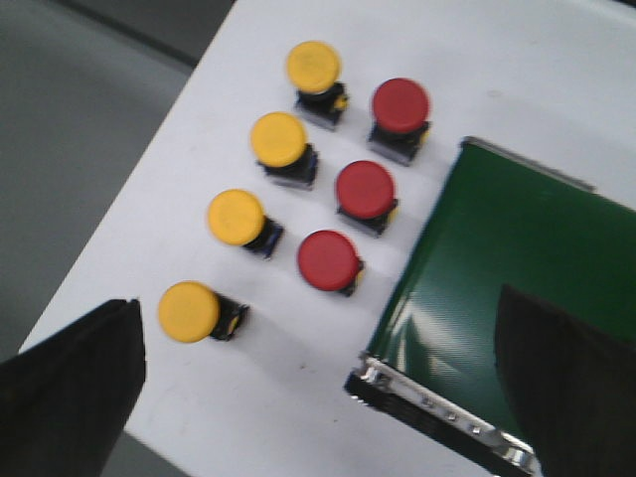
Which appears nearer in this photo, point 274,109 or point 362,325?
point 362,325

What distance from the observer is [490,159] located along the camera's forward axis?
0.304 meters

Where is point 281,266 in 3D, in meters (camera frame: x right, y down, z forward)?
(-0.029, 0.039, 0.374)

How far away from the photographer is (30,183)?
125.8 cm

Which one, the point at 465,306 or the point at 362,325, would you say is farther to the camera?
the point at 362,325

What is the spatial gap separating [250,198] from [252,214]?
11 millimetres

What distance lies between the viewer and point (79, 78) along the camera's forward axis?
131.1cm

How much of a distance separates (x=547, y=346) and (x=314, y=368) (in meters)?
0.287

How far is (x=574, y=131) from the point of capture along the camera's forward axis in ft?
1.221

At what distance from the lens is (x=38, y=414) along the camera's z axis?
0.210ft

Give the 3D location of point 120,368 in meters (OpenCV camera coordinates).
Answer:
(-0.035, 0.027, 0.086)

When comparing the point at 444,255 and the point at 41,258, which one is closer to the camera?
the point at 444,255

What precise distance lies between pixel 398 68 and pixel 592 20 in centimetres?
15.7

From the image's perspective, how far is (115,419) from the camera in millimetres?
84

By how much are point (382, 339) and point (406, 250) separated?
0.095m

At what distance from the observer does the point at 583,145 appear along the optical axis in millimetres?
369

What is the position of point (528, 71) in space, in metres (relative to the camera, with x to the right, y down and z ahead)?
(0.165, -0.114, 0.387)

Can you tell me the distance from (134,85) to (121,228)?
3.338 feet

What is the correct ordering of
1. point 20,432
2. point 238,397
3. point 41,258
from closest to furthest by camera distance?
point 20,432 < point 238,397 < point 41,258

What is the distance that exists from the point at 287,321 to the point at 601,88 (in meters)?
0.299

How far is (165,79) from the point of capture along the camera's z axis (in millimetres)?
1283

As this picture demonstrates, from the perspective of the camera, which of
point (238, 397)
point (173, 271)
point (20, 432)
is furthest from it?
point (173, 271)

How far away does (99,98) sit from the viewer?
1292 mm
